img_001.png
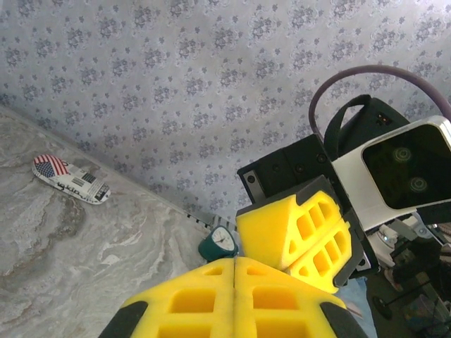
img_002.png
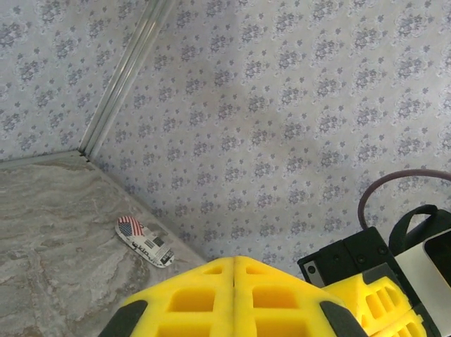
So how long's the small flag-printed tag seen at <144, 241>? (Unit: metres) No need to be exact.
0.16
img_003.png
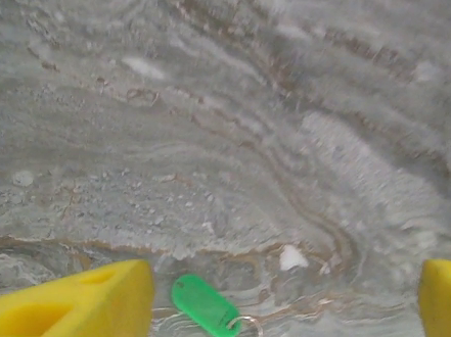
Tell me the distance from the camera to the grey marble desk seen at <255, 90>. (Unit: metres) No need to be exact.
0.34
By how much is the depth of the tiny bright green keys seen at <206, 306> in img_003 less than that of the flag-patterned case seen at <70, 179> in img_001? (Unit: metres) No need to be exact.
0.33
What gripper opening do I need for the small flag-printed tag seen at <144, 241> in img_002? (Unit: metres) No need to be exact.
0.06
